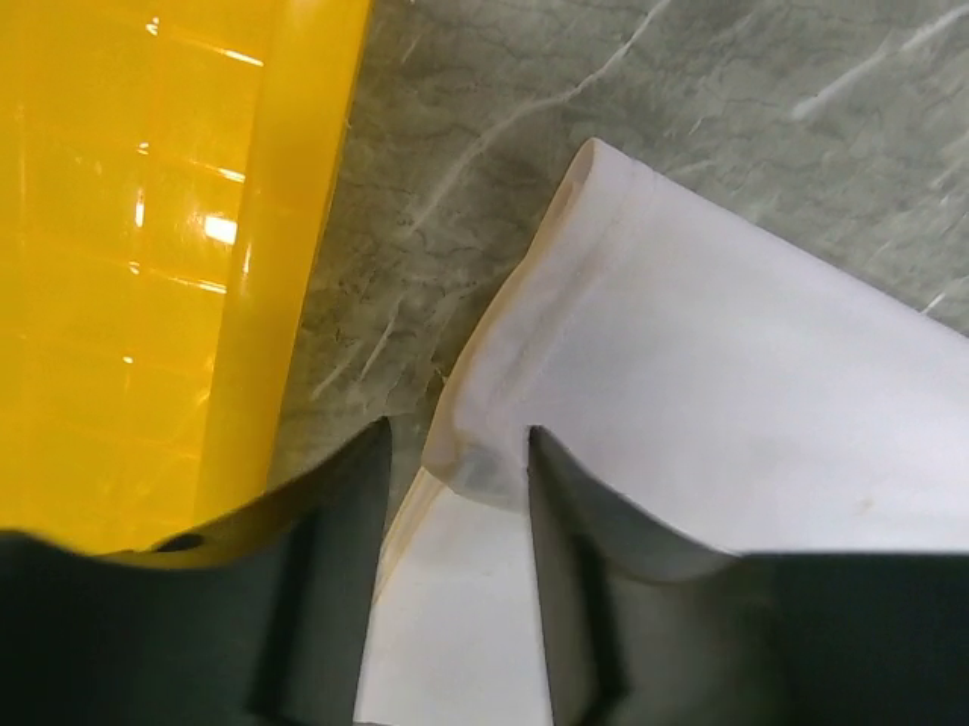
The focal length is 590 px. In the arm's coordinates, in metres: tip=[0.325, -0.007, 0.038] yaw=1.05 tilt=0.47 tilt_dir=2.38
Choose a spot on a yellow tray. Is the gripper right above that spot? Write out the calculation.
Yellow tray: pixel (153, 227)
Spot straight below the gripper: (453, 396)
Offset right in the picture ≈ -0.074 m
Offset up in the picture ≈ 0.049 m
Picture right, in the arm's axes = (cos(yaw), sin(yaw)) = (cos(1.05), sin(1.05)) = (0.498, 0.867)
Picture up, in the arm's axes = (-sin(yaw), cos(yaw)) = (-0.867, 0.498)
Move = offset right × picture right + offset up × picture up = -0.074 × (0.498, 0.867) + 0.049 × (-0.867, 0.498) = (-0.079, -0.040) m
New position = tip + move = (0.325, -0.007) + (-0.079, -0.040) = (0.246, -0.047) m
Length of the move = √((-0.079)² + (-0.040)²) = 0.089 m
Lined up (within 0.02 m)? 0.089 ≥ 0.02, so no
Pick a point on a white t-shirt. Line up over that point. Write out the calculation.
White t-shirt: pixel (727, 380)
Spot straight below the gripper: (453, 396)
Offset right in the picture ≈ 0.085 m
Offset up in the picture ≈ -0.001 m
Picture right, in the arm's axes = (cos(yaw), sin(yaw)) = (cos(1.05), sin(1.05)) = (0.498, 0.867)
Picture up, in the arm's axes = (-sin(yaw), cos(yaw)) = (-0.867, 0.498)
Move = offset right × picture right + offset up × picture up = 0.085 × (0.498, 0.867) + (-0.001) × (-0.867, 0.498) = (0.043, 0.073) m
New position = tip + move = (0.325, -0.007) + (0.043, 0.073) = (0.368, 0.066) m
Length of the move = √(0.043² + 0.073²) = 0.085 m
Lined up before the move (within 0.02 m)? 0.085 ≥ 0.02, so no
